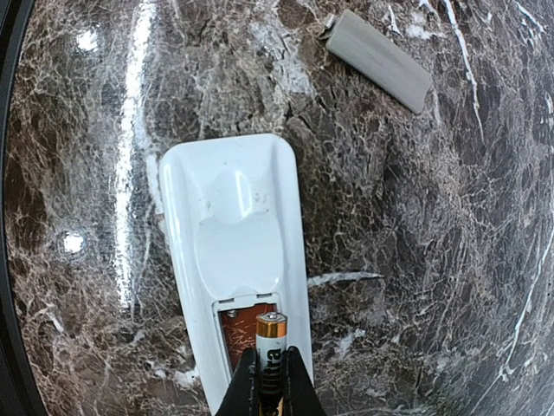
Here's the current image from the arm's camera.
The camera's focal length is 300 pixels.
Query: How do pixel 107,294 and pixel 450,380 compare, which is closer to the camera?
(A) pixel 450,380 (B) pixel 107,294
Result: B
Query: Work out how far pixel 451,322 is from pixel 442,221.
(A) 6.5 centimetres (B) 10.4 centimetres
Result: A
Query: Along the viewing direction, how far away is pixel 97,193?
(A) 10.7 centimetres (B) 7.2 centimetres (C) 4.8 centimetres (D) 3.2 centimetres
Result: A
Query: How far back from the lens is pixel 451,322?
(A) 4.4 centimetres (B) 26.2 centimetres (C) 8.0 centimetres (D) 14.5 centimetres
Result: D
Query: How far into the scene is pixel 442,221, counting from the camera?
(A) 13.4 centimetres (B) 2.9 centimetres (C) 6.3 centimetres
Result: A
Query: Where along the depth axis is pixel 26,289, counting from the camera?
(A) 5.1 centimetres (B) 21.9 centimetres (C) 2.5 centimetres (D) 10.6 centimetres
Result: D
